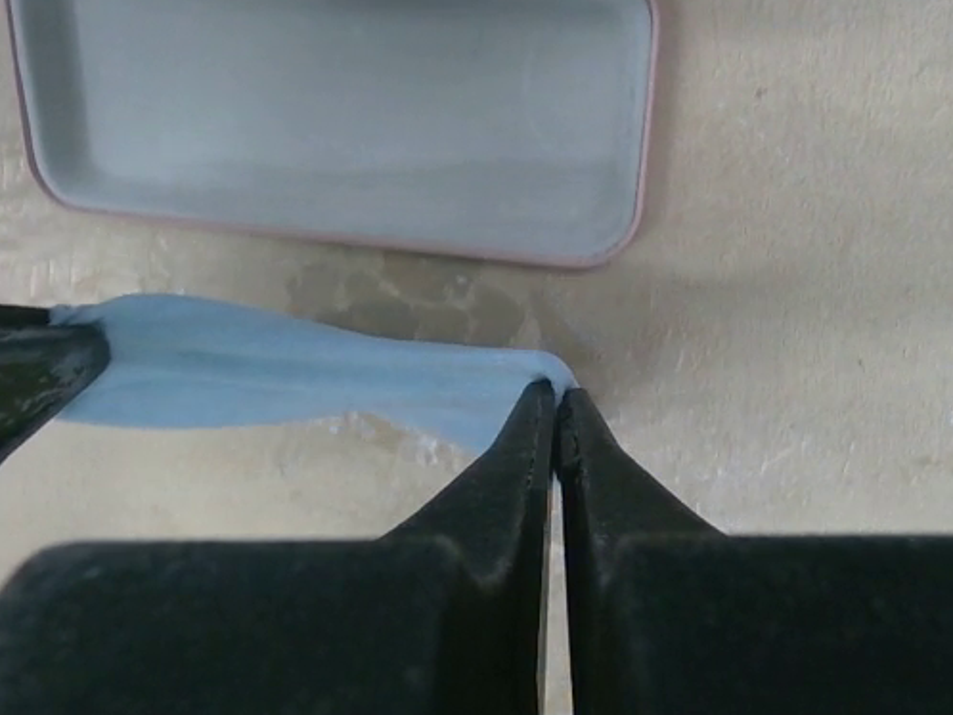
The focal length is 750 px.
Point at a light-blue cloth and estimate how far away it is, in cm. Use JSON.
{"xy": [196, 362], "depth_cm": 16.6}
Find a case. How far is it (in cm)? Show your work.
Location: (377, 52)
Edges: (18, 63), (653, 63)
Apparent size = 653 - 18 = 635 px
True size ≈ 16.2 cm
Depth = focal length * true size / apparent size = 750 * 16.2 / 635 = 19.1 cm
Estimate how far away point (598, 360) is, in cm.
20.2
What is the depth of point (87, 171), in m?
0.204
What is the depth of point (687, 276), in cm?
19.2
